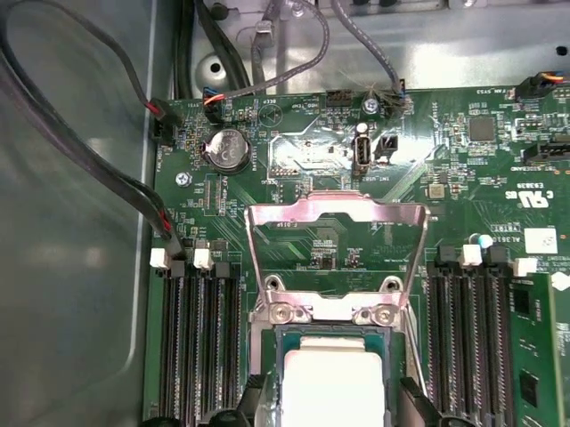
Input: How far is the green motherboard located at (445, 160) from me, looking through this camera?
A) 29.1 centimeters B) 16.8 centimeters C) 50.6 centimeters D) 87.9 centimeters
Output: B
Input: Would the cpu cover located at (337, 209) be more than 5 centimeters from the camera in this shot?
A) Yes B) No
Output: A
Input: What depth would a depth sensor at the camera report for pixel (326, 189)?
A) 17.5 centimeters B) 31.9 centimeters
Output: A
